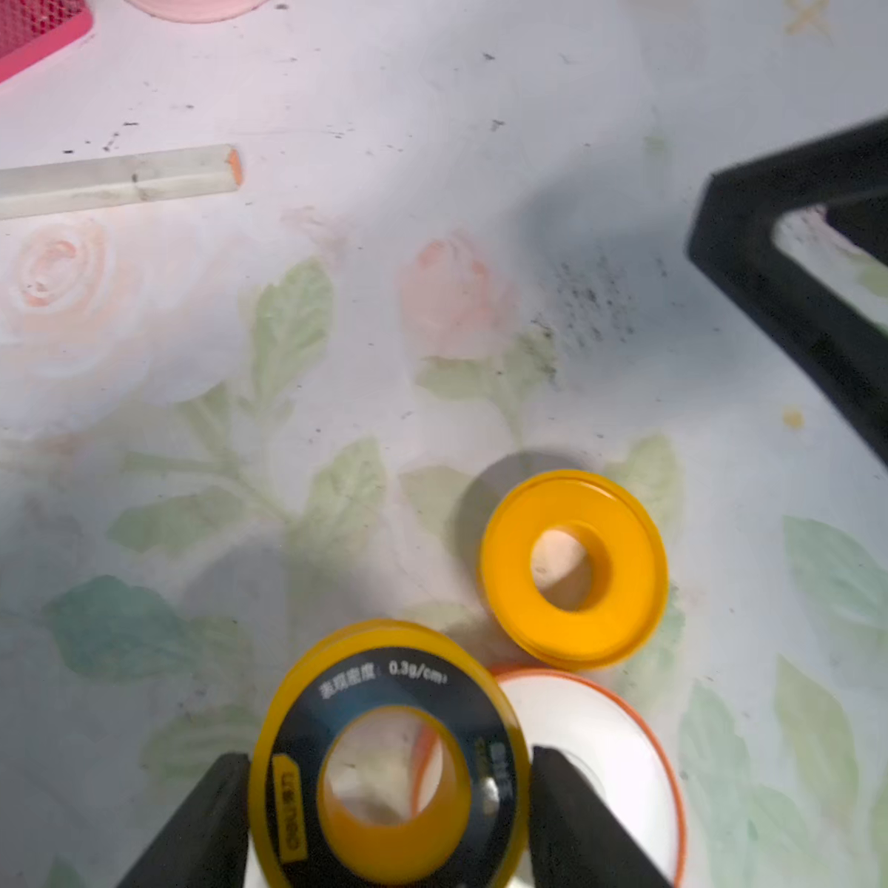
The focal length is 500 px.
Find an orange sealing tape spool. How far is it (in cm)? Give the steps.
Position in the image: (578, 639)
Edges: (509, 635), (640, 504)
Size in pixels = √((640 − 509)² + (635 − 504)²) = 185 px
Physical size ≈ 5.4 cm
Depth = focal length × physical size ÷ size in pixels = 500 × 5.4 ÷ 185 = 14.6 cm
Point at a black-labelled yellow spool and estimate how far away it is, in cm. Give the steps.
Position in the image: (385, 664)
Edges: (254, 754), (525, 754)
Size in pixels = 525 − 254 = 271 px
Physical size ≈ 4.7 cm
Depth = focal length × physical size ÷ size in pixels = 500 × 4.7 ÷ 271 = 8.7 cm
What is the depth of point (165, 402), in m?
0.173
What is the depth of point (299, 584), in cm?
16.2
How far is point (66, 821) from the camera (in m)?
0.148
